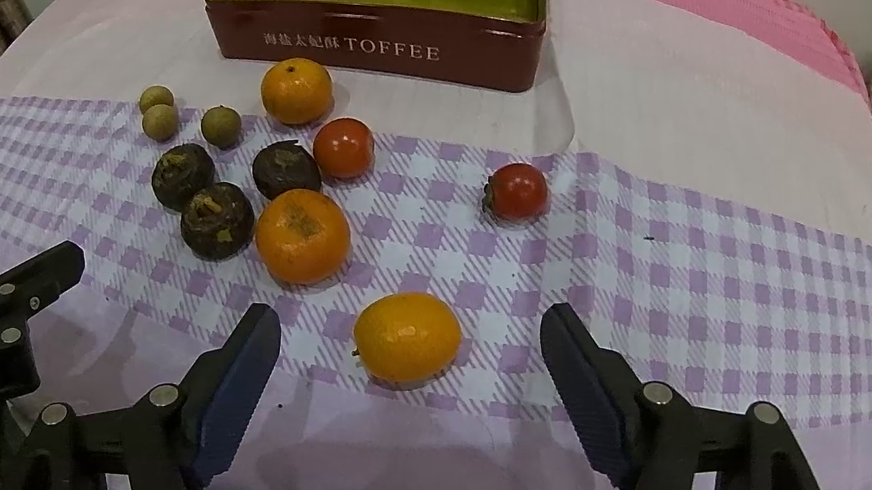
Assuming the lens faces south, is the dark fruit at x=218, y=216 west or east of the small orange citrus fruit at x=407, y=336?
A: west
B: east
B
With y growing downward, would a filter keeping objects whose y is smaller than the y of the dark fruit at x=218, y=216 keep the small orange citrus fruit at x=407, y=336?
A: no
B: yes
A
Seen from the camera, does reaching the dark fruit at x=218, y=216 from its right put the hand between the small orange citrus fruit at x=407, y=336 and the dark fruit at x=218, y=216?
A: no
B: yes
B
